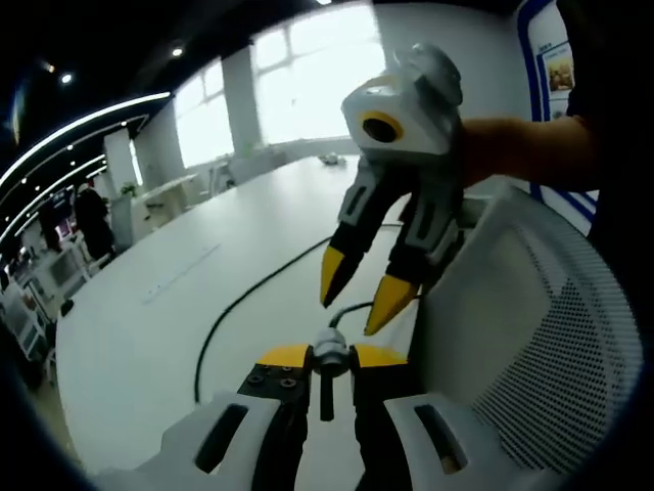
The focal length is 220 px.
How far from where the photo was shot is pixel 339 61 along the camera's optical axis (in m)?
1.741

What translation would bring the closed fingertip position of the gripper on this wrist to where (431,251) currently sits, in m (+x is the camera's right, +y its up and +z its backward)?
(0.059, 0.056, -0.007)

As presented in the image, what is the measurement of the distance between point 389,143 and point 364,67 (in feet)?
8.076

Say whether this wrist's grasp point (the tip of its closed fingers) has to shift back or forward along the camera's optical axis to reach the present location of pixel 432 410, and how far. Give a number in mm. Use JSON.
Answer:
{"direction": "back", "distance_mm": 70}

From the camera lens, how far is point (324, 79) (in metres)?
1.911

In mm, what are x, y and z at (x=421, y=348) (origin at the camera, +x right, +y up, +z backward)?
(133, -146, -272)

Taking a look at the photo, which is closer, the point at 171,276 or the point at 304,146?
the point at 171,276

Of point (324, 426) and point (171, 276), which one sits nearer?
point (324, 426)

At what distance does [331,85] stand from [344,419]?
2659 millimetres

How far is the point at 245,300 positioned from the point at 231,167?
4.544ft

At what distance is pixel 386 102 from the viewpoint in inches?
3.74

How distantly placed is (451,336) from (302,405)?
0.789 feet

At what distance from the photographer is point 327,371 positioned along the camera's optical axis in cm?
10.4

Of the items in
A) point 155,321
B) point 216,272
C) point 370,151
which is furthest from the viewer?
point 216,272

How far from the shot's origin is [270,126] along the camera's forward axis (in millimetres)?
2404

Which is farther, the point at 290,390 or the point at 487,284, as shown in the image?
the point at 487,284

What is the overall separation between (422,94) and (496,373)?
0.757 feet

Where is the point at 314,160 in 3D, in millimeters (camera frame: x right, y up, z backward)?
(-138, 747, -1747)

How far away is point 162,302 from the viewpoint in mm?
386

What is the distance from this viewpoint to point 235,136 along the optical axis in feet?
8.413

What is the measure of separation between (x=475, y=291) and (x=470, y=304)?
0.017 m

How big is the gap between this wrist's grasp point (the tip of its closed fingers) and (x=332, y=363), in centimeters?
1.2

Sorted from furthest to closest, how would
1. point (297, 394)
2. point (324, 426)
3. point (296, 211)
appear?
1. point (296, 211)
2. point (324, 426)
3. point (297, 394)

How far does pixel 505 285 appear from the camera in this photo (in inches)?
6.68

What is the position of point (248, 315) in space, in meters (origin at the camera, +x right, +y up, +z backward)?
(-0.143, -0.119, -0.350)

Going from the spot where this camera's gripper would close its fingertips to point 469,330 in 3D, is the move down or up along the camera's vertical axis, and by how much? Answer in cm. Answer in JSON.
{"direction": "down", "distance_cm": 3.8}

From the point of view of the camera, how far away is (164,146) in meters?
2.989
